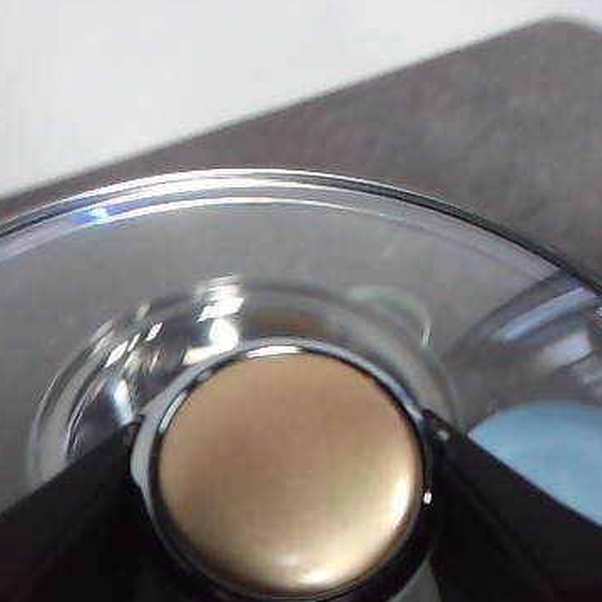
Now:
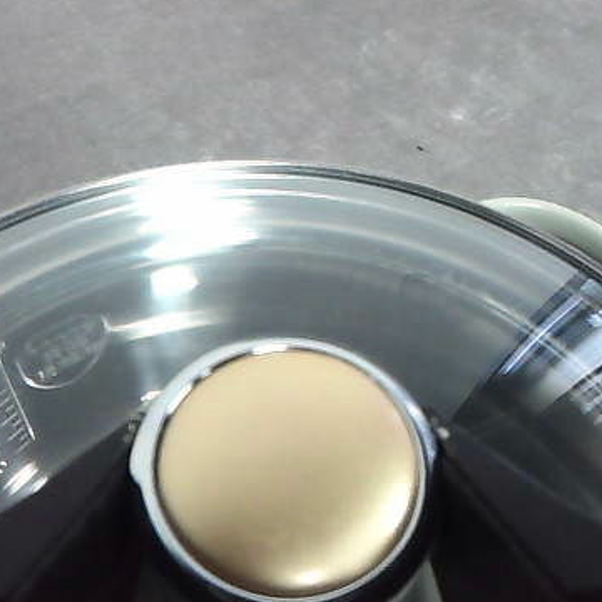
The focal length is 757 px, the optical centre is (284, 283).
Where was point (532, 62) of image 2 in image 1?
hidden
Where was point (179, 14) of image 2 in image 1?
hidden
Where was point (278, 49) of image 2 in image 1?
hidden
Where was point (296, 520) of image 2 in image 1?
moved
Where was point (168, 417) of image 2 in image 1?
moved
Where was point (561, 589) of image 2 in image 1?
on the gripper
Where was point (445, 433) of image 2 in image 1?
on the gripper
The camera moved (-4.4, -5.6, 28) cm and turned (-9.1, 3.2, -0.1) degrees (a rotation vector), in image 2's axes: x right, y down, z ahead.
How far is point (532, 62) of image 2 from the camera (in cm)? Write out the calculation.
Match in image 1: hidden, so can't triangulate
Estimated depth ~ 48.6 cm
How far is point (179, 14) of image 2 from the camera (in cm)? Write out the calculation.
Match in image 1: hidden, so can't triangulate
Estimated depth ~ 50.6 cm
